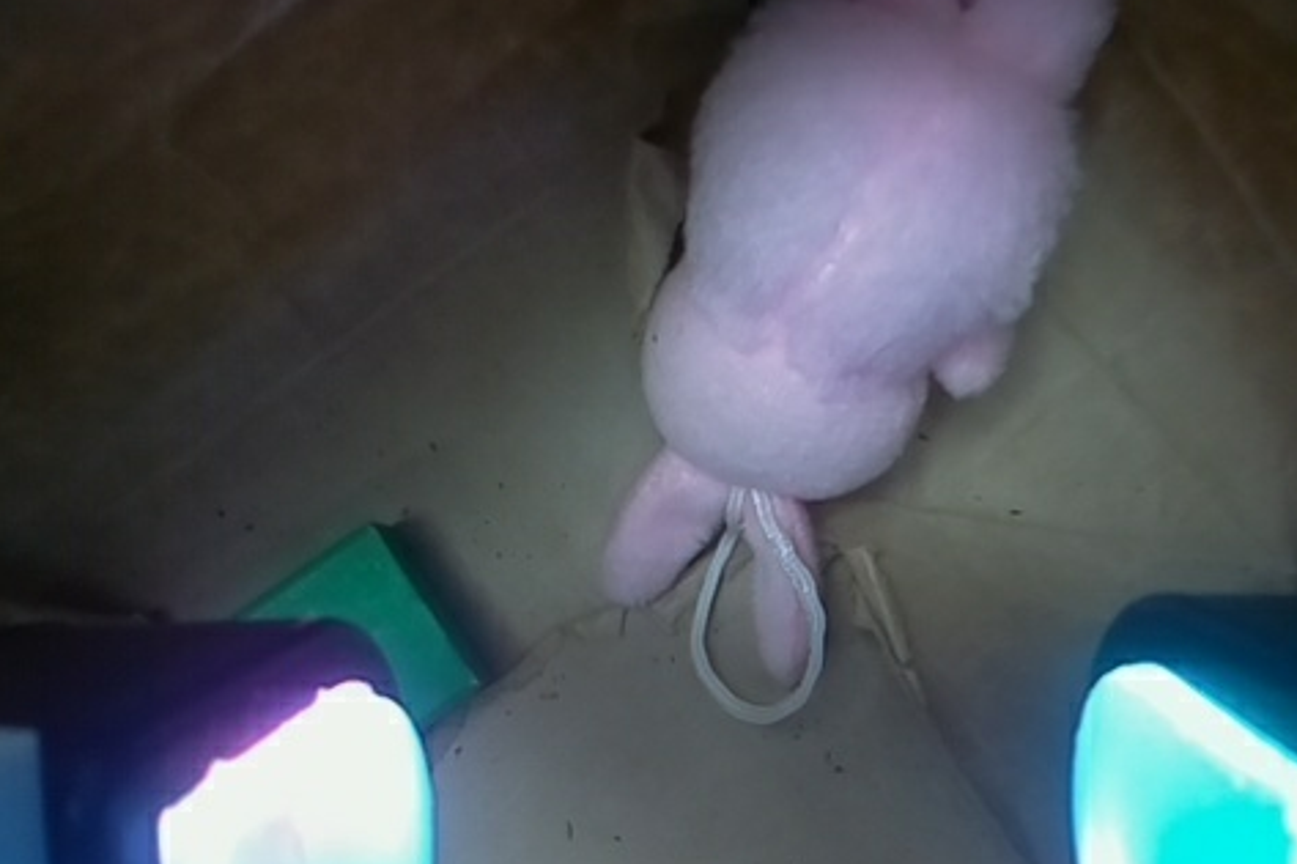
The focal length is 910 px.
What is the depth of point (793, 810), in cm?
13.7
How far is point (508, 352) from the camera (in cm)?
15.0
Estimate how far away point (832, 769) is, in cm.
13.8
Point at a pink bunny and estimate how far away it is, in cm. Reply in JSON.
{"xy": [881, 157], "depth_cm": 9.4}
